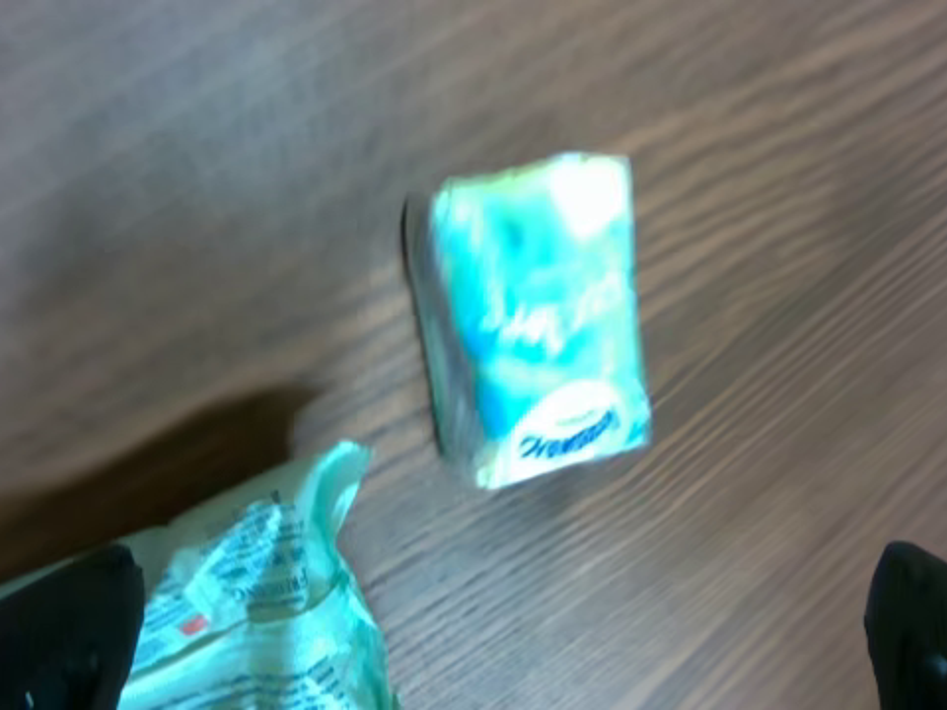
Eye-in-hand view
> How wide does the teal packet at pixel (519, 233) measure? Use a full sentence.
In reality, the teal packet at pixel (519, 233) is 5.5 cm wide.
